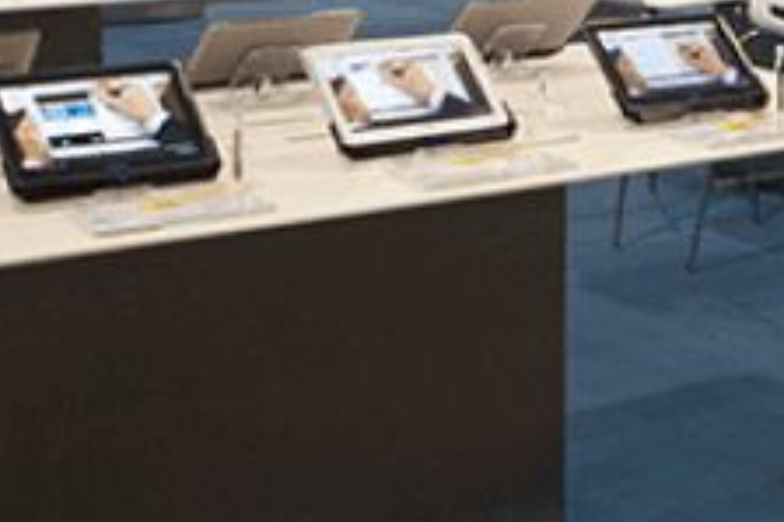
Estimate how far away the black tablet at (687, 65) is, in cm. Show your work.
Edge pixels: (584, 30), (766, 103)
True size ~ 36.9 cm
Apparent size = sqrt((766 - 584)**2 + (103 - 30)**2) = 196 px
Focal length ~ 1750 px
Distance = focal length * true size / apparent size = 1750 * 36.9 / 196 = 329.5 cm
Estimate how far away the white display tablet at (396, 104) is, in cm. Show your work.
Edge pixels: (305, 53), (514, 130)
True size ~ 38.3 cm
Apparent size = sqrt((514 - 305)**2 + (130 - 53)**2) = 223 px
Distance = focal length * true size / apparent size = 1750 * 38.3 / 223 = 300.6 cm
